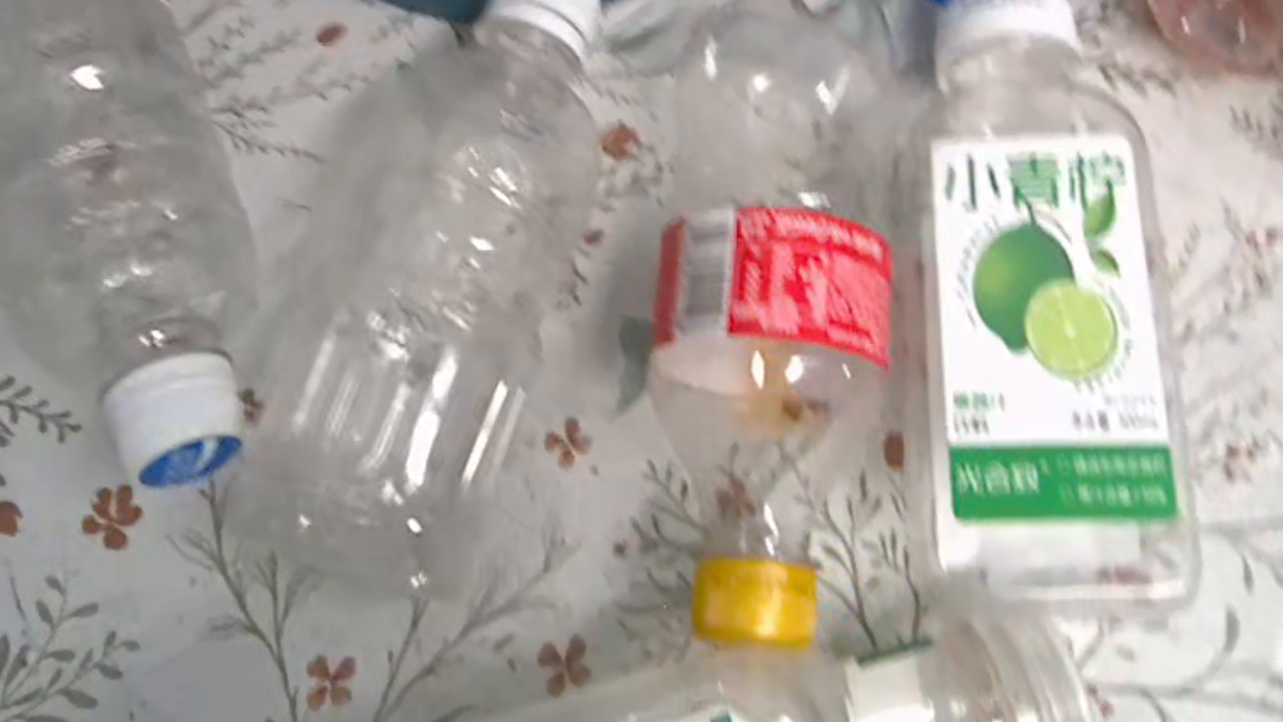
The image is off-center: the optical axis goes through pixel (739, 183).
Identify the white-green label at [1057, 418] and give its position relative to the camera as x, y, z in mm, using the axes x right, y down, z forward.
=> [75, 49, 274]
